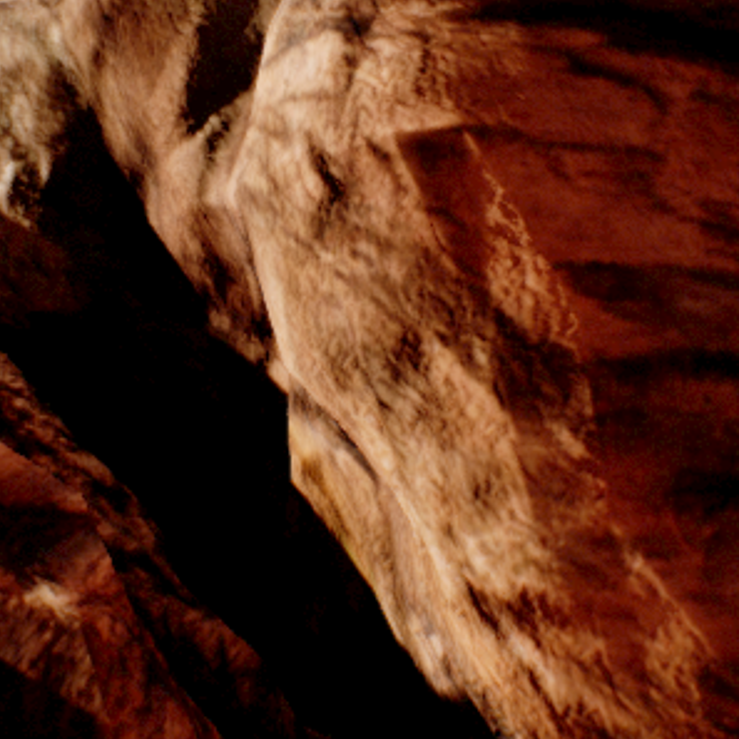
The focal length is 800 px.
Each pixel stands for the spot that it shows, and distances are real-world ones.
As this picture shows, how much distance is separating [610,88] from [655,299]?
4.40ft

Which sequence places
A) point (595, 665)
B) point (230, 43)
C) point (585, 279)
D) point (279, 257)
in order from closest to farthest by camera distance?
1. point (585, 279)
2. point (595, 665)
3. point (279, 257)
4. point (230, 43)

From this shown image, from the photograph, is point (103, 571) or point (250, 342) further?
point (250, 342)

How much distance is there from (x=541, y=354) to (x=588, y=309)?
12.8 inches

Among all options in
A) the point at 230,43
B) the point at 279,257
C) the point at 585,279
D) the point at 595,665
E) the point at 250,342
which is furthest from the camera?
the point at 250,342

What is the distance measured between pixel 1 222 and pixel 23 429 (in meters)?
2.39

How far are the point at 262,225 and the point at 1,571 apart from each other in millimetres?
2435

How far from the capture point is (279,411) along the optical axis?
7810 mm

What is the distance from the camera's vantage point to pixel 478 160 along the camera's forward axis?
3.94 m

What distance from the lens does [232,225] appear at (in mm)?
6748

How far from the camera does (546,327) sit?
4079 millimetres

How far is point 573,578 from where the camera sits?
4.36m

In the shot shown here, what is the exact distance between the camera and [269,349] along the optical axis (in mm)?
7797

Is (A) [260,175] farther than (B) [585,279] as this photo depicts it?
Yes

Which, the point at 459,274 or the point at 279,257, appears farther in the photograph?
the point at 279,257

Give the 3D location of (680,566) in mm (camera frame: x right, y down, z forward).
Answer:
(1532, 920, 4352)

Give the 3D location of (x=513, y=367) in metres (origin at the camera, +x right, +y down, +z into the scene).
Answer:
(0.73, -0.05, 4.21)

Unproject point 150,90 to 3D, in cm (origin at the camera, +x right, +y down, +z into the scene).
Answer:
(-206, -262, 700)

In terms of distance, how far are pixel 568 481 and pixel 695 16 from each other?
10.6 ft

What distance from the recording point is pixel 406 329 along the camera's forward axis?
14.4 feet

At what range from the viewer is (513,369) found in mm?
4212

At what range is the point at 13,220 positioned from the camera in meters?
8.07

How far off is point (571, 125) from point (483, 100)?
0.54 meters
